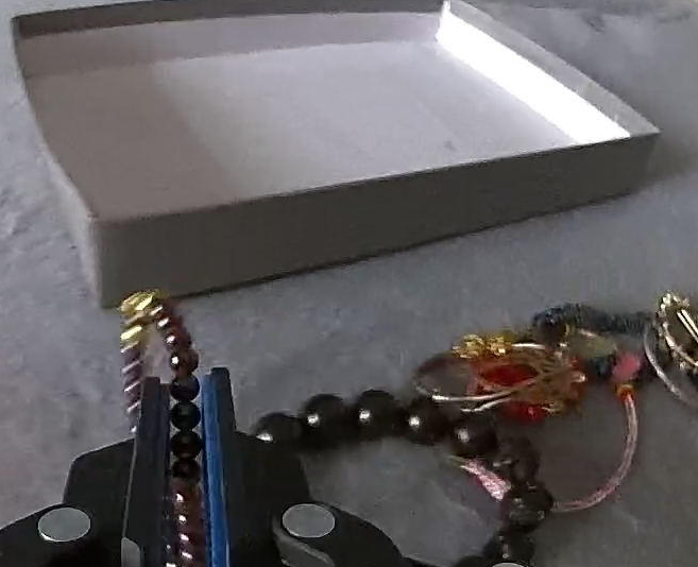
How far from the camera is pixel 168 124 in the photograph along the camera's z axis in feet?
0.95

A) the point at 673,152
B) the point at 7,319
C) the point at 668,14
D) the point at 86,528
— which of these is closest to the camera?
the point at 86,528

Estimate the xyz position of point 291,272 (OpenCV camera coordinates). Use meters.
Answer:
(-0.020, -0.004, 0.227)

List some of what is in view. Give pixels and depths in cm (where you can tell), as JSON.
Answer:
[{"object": "large black bead bracelet", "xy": [402, 422]}, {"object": "empty grey tray", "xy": [359, 230], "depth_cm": 23.1}, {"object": "thin dark-red bead bracelet", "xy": [159, 349]}]

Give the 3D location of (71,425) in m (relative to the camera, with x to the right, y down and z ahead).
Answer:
(-0.074, 0.040, 0.165)

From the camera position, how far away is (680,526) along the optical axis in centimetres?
17.9

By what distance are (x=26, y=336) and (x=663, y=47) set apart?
66.6 cm

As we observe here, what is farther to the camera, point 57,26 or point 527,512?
point 57,26

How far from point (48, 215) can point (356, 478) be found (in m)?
0.15

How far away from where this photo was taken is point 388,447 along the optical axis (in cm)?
18.5

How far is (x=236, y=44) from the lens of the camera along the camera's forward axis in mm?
359

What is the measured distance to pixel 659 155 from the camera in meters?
0.39

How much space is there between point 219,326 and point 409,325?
65 mm

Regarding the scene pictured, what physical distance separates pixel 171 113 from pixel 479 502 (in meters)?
0.23

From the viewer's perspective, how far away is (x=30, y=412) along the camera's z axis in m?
0.16

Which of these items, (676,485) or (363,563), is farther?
(676,485)

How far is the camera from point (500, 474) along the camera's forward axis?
178 mm

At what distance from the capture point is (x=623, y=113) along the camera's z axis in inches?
13.26
